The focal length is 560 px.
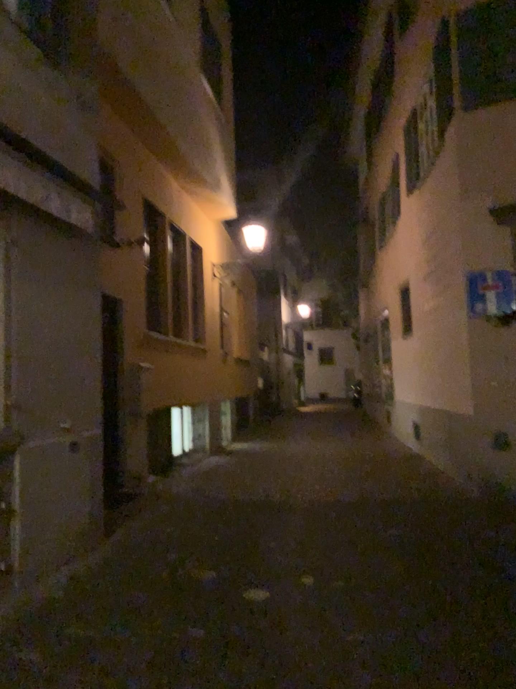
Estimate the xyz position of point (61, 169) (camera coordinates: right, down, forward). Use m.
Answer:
(-1.54, -1.32, 4.45)

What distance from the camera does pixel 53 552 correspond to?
4.28 meters

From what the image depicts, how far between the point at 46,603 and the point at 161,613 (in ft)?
2.54

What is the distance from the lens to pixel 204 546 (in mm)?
4844

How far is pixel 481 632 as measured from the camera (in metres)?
3.23

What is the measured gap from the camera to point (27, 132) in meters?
4.29

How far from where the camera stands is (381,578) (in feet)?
13.3

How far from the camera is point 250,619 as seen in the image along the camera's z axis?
3477 mm

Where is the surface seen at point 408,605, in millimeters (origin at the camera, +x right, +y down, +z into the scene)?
(968, 1712, 3604)

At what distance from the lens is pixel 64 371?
15.4ft

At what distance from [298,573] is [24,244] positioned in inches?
125

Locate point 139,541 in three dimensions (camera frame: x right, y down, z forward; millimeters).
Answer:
(-1026, 1784, 4945)

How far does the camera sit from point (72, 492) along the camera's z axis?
15.2 feet

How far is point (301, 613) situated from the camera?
3545 millimetres
